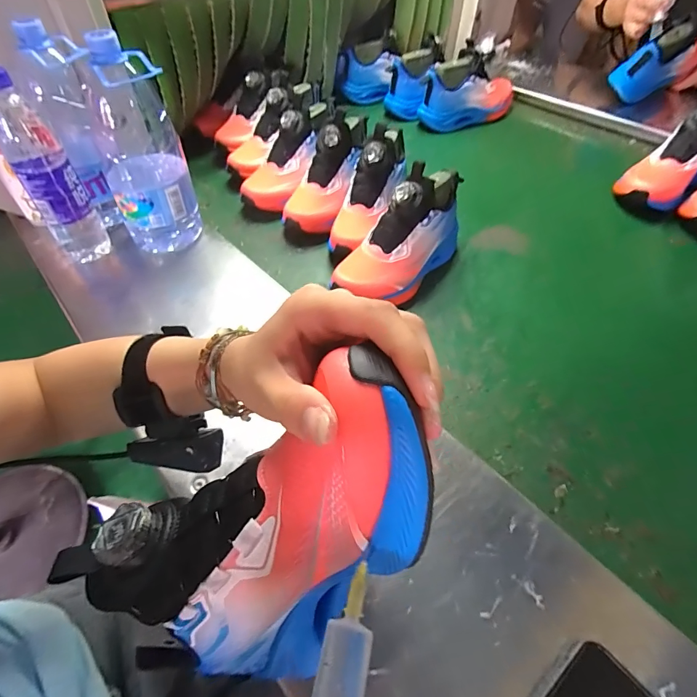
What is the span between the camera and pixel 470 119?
886 millimetres

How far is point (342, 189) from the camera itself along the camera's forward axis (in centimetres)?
64.5

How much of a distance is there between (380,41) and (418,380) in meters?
1.037

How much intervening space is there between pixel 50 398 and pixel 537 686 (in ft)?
1.253

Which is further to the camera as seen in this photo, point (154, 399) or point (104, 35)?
point (104, 35)

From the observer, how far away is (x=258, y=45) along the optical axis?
2.507ft

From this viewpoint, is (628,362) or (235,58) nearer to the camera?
(628,362)

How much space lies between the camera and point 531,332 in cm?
51.6

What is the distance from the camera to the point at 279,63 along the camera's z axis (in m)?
0.811

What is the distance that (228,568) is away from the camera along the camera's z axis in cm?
17.5

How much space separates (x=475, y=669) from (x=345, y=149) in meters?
0.648

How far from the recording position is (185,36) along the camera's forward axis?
0.629m

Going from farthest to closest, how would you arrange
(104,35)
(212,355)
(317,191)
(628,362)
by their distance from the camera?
1. (317,191)
2. (628,362)
3. (104,35)
4. (212,355)

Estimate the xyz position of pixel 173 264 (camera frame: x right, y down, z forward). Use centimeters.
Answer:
(-26.7, -12.8, 59.1)

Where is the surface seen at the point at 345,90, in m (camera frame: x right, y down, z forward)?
(-0.012, -0.602, 0.937)

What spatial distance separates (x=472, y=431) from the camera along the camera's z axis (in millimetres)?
430

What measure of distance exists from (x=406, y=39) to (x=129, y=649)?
1.176 metres

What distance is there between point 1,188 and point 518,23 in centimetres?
172.7

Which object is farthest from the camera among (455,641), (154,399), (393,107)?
(393,107)

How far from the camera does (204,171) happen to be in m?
0.764

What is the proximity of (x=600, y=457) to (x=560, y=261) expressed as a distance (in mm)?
308

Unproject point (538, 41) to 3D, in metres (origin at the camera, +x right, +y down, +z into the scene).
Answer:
(0.703, -1.155, 1.565)
